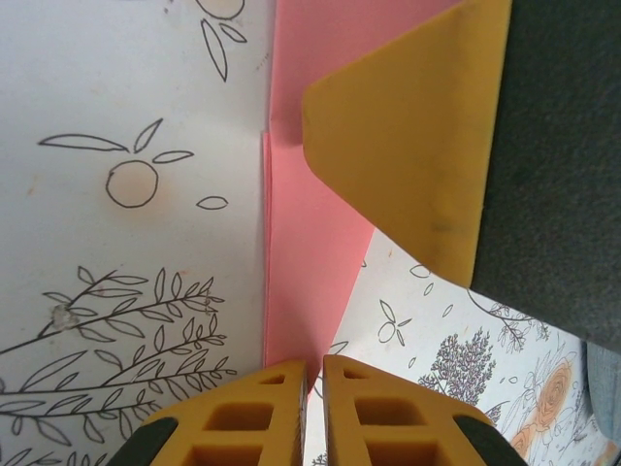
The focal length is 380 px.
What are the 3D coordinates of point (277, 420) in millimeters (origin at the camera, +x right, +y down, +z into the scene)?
(-5, 31, 63)

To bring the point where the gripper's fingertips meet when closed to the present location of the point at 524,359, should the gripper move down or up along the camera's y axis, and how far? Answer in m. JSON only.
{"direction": "down", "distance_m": 0.023}

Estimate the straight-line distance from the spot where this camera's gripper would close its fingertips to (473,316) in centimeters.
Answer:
7.6

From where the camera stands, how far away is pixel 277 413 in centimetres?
6.6

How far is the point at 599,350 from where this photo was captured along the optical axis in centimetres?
20.7

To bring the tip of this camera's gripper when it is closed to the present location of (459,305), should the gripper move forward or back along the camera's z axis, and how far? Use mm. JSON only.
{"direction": "forward", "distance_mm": 39}

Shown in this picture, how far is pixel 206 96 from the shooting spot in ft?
0.226

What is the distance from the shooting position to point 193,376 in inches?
3.08

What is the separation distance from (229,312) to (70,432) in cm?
3.4

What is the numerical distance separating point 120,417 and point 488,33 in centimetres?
8.4

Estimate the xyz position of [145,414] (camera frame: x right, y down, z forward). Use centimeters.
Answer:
(-3.1, 3.5, 7.4)

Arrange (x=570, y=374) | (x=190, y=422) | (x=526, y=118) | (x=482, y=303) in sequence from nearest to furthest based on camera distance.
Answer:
(x=526, y=118)
(x=190, y=422)
(x=482, y=303)
(x=570, y=374)

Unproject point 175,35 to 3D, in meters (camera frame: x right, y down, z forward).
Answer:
(-0.022, -0.033, 0.064)

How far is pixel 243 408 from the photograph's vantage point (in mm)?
71

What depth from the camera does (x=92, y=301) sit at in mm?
64

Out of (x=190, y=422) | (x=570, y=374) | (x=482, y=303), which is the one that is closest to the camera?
(x=190, y=422)

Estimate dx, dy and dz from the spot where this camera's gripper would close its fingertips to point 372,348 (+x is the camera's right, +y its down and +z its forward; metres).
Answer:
(0.017, -0.002, 0.016)

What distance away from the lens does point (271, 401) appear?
0.070 metres

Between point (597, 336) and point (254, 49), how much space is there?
71mm

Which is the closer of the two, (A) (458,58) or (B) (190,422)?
(A) (458,58)

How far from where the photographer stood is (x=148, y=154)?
65mm

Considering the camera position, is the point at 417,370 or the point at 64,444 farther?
the point at 417,370

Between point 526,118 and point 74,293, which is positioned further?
point 74,293

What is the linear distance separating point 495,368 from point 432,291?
6.6 centimetres

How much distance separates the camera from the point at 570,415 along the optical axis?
0.231 metres

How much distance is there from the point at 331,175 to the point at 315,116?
11mm

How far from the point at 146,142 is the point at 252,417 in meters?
0.054
